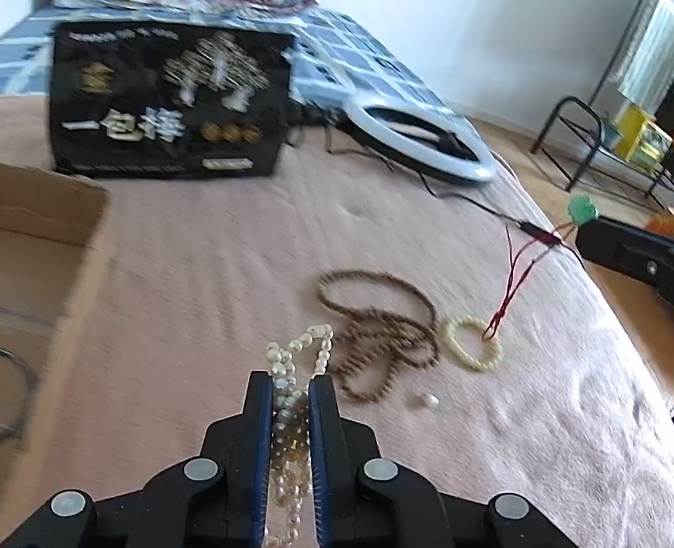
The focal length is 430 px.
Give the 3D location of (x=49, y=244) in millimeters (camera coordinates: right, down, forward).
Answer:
(-223, -24, 279)

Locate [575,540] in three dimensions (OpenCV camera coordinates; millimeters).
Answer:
(200, 210, 256)

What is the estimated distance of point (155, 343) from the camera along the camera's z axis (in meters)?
0.266

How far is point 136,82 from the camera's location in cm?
32.8

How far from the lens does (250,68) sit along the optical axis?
370mm

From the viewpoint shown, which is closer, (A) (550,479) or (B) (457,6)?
(A) (550,479)

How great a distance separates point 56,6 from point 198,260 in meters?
0.971

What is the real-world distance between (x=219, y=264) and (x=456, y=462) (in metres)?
0.238

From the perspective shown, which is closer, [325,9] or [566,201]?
[325,9]

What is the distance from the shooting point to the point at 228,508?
69 mm

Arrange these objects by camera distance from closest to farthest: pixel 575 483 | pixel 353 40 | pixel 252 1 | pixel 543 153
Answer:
pixel 575 483
pixel 252 1
pixel 353 40
pixel 543 153

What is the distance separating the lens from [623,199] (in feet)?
6.888

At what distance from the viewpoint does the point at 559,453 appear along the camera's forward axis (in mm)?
313

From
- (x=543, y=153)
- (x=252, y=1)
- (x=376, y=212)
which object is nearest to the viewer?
(x=376, y=212)

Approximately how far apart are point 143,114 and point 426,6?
161.2 cm

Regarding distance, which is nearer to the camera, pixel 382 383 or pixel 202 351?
pixel 202 351

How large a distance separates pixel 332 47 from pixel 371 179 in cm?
66.0

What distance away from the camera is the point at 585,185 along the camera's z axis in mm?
1922

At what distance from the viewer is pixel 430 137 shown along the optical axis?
0.665m

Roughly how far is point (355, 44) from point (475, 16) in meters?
0.885

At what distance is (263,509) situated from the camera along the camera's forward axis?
0.072 meters

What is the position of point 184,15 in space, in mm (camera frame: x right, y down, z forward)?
(-358, -642, 867)

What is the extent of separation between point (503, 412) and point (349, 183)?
30.0 centimetres
